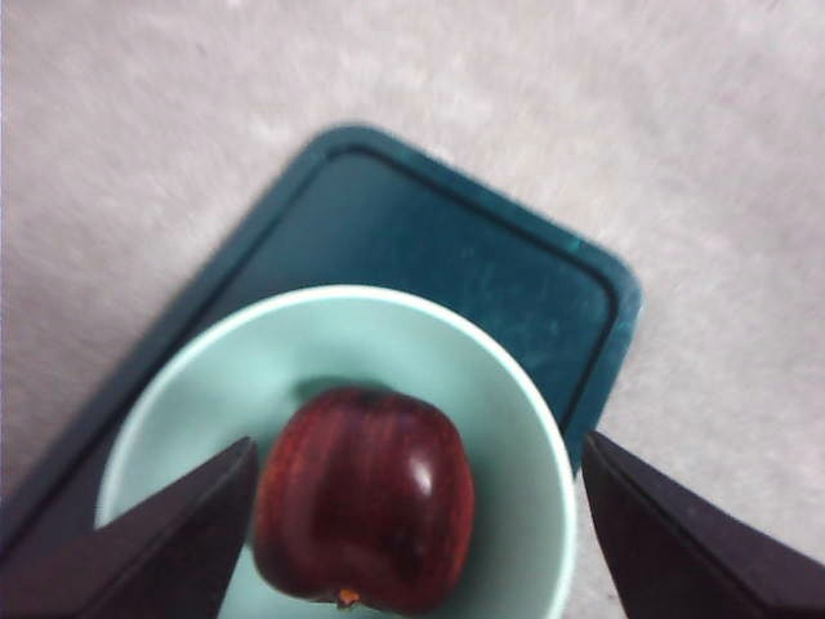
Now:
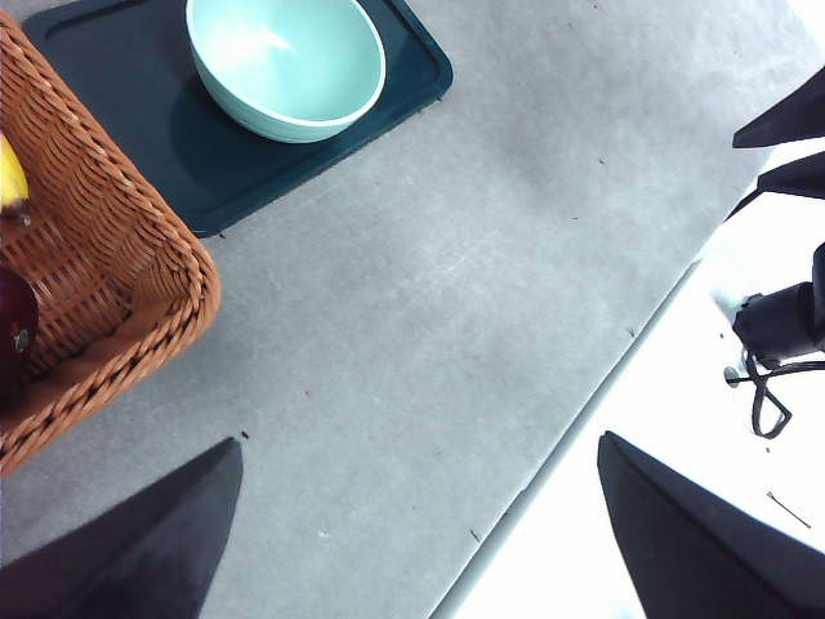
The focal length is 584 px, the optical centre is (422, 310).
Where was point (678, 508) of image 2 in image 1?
on the gripper
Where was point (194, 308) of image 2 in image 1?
out of view
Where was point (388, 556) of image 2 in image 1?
out of view
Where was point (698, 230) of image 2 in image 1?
out of view
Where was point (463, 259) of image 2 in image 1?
out of view
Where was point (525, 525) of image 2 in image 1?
out of view
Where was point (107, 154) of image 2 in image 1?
out of view
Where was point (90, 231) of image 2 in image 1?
out of view
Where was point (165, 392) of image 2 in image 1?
out of view
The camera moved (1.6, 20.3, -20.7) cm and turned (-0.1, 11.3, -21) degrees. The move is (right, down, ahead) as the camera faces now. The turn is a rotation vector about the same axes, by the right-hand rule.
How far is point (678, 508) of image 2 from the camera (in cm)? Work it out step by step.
In image 1: it moves with the camera, so can't triangulate
Depth ≈ 8.9 cm
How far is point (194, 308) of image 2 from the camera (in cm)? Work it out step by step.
In image 1: out of view, so can't triangulate
Depth ≈ 28.1 cm
